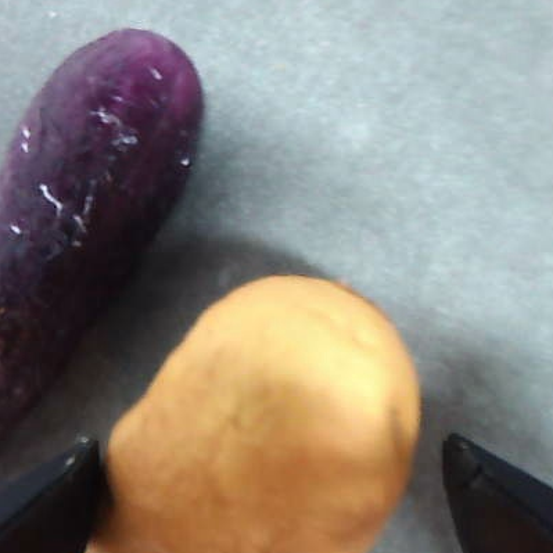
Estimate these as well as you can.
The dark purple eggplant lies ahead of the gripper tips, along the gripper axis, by 0.045 meters.
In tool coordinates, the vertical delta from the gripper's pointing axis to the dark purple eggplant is 0.031 meters up.
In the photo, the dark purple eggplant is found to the left of the gripper.
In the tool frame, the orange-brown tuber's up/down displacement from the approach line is 0.011 meters up.
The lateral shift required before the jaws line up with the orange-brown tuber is 0.003 meters left.
